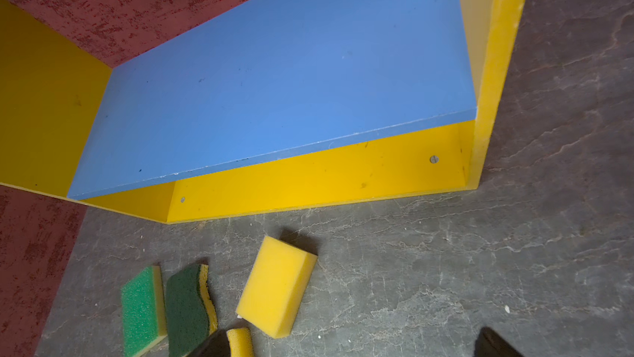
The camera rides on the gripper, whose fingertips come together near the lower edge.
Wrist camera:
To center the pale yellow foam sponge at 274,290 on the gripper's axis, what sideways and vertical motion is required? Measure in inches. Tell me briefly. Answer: Go 3.6 inches left and 5.3 inches down.
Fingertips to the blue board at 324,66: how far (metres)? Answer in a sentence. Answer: Measured from the fingertips, the blue board at 324,66 is 0.204 metres away.
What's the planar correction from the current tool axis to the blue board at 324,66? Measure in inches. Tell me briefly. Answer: Move 0.9 inches left and 3.5 inches up.
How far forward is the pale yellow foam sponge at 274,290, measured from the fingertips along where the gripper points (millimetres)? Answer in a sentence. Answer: In the pointing direction, the distance still to close between the jaws and the pale yellow foam sponge at 274,290 is 167 millimetres.
